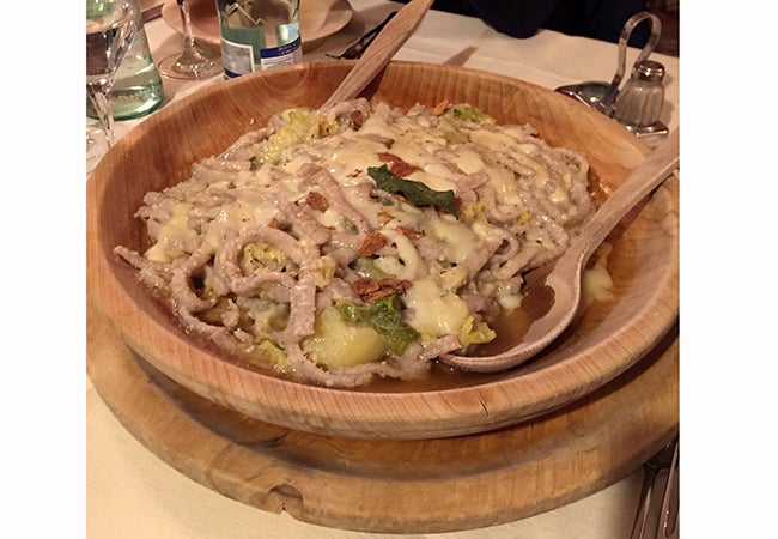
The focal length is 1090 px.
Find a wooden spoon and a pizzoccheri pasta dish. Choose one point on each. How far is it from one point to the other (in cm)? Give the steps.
Wooden spoon: pixel (572, 266), depth ≈ 62.5 cm
Pizzoccheri pasta dish: pixel (359, 238), depth ≈ 60.9 cm
Offset across the image ≈ 12.3 cm
Depth offset = 62.5 - 60.9 = 1.6 cm
Distance = √(offset across the image² + depth offset²) = √(12.3² + 1.6²) = 12.4 cm
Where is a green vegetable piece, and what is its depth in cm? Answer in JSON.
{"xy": [412, 189], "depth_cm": 61.8}
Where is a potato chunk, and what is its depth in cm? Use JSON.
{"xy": [342, 341], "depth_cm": 58.2}
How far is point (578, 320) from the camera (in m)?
0.614
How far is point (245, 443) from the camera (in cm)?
54.3
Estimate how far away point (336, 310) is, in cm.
58.7
